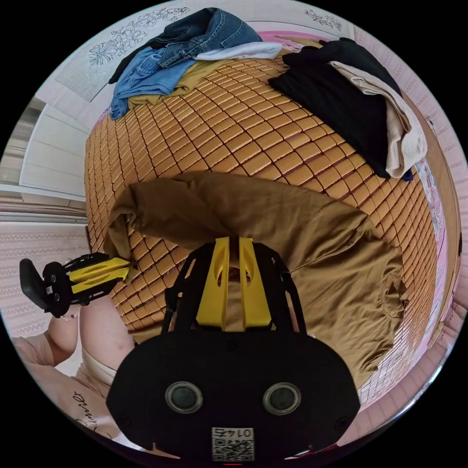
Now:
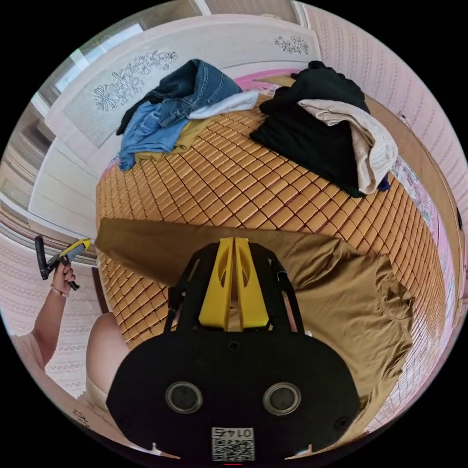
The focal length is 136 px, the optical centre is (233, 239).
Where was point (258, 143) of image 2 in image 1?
[278, 90]
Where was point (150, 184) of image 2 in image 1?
[143, 129]
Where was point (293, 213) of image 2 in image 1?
[313, 175]
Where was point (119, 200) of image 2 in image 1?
[107, 150]
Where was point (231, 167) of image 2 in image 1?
[243, 111]
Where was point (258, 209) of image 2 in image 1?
[272, 162]
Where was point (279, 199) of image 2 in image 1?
[298, 154]
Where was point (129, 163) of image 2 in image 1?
[122, 110]
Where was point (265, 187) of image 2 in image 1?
[283, 138]
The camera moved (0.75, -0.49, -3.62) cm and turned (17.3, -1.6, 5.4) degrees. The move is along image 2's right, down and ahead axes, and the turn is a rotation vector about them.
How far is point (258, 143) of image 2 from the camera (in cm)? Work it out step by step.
In image 1: (278, 90)
Lens distortion: too large to triangulate
Estimated depth ≈ 25.8 cm
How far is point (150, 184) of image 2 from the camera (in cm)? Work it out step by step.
In image 1: (143, 129)
Lens distortion: too large to triangulate
Estimated depth ≈ 29.4 cm
